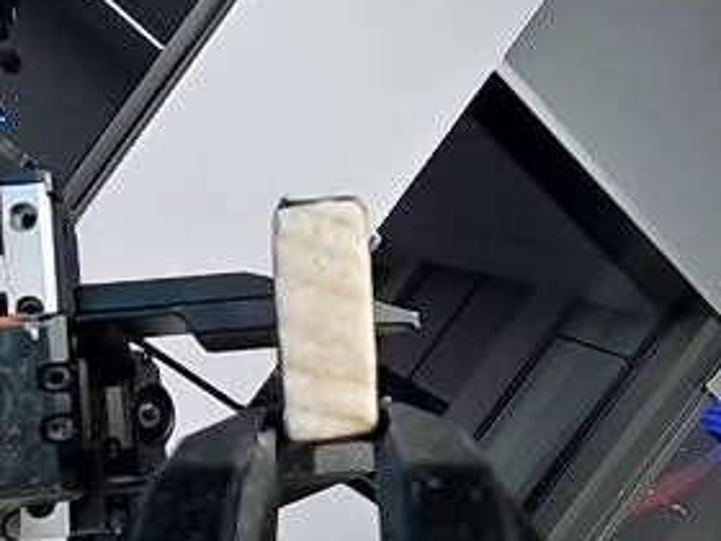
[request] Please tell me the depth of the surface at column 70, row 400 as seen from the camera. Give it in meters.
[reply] approximately 0.171 meters
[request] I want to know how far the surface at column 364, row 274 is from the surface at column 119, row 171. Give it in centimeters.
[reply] approximately 136.9 centimeters
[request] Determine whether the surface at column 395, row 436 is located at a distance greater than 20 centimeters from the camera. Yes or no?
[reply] no
